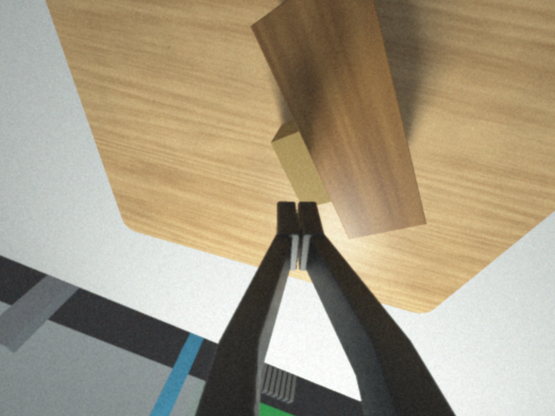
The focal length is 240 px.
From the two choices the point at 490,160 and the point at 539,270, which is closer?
the point at 490,160

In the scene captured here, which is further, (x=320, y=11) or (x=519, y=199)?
(x=519, y=199)

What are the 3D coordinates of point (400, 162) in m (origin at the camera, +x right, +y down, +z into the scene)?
(0.055, -0.020, 0.105)

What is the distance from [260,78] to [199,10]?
50mm

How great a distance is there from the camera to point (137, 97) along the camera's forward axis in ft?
0.594

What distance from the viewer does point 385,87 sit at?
8.9 centimetres

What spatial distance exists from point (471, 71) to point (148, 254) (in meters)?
0.363

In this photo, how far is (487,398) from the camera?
1.172 feet

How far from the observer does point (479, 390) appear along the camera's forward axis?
0.348 m

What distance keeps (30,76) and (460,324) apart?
1.566ft

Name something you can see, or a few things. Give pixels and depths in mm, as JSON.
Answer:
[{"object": "block", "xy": [298, 165], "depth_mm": 149}]

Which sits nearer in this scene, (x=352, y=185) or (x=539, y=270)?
(x=352, y=185)

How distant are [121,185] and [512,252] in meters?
0.364

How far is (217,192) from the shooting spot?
222mm

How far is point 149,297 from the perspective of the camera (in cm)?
39.8

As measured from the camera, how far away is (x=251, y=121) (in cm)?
17.3

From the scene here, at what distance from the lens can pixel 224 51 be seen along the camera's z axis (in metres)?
0.149

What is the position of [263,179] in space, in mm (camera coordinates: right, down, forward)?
(-12, -25, 202)
